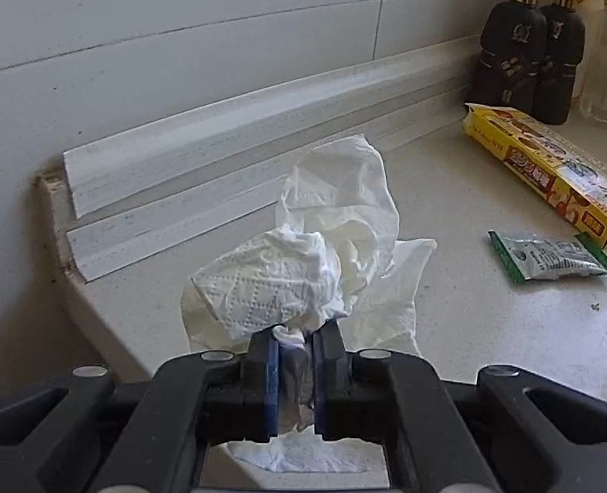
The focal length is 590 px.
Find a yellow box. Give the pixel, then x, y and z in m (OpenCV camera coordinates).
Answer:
(557,172), at (0.172, -0.047, 0.363)

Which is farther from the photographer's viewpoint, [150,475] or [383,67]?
[383,67]

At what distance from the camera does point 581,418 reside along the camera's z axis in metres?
0.078

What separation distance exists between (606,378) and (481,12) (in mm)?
361

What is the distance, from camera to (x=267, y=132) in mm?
343

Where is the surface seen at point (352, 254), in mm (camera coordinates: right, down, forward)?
(12, 2, 140)

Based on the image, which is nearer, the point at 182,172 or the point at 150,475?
the point at 150,475

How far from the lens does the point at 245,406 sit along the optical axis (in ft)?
0.293

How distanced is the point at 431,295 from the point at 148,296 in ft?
0.467

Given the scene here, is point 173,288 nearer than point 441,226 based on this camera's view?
Yes

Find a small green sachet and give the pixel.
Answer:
(553,256)

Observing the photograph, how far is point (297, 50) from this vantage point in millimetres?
341

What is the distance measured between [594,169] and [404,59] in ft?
0.546

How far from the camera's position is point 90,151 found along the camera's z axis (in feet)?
0.863

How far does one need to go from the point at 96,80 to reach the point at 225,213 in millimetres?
112

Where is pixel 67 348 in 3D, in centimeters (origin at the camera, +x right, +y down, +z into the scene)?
(-13.6, 6.1, 31.3)

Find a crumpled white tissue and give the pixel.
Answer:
[330, 256]

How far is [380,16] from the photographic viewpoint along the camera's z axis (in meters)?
0.384

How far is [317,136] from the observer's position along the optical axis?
0.380 m

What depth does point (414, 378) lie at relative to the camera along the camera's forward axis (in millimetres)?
90
